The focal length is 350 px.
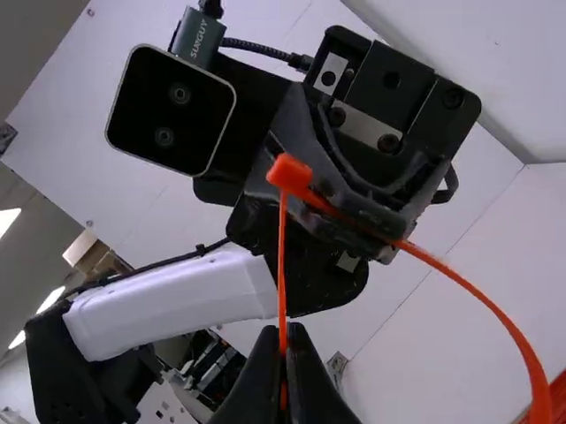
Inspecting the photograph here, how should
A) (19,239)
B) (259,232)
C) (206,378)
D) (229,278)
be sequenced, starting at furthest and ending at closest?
(19,239)
(206,378)
(229,278)
(259,232)

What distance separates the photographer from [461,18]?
1.976 ft

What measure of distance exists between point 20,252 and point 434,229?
12.044 ft

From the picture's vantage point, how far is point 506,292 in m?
0.563

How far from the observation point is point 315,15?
2.440 feet

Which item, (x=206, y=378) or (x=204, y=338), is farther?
(x=204, y=338)

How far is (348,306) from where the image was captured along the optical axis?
0.810 metres

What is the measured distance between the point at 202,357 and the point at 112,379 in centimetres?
157.3

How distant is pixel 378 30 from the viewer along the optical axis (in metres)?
0.761

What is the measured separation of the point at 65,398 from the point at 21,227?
134.72 inches

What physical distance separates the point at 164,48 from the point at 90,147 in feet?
0.926

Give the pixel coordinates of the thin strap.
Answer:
(280,257)

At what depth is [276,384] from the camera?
0.065m

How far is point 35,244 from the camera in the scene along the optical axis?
3.267 meters

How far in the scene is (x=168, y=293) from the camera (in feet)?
0.874

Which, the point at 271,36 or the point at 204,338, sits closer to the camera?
the point at 271,36

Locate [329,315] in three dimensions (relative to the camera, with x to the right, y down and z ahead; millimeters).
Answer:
(106, 234, 814)

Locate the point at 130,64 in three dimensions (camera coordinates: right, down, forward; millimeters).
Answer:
(-55, -55, 123)
